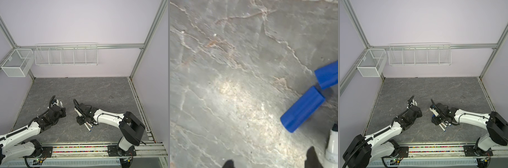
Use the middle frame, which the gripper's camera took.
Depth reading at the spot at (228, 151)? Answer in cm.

16.9

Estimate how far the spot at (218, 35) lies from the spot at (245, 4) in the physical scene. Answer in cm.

3.4

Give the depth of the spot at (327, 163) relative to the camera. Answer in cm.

13.1

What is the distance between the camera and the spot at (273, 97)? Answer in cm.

14.8

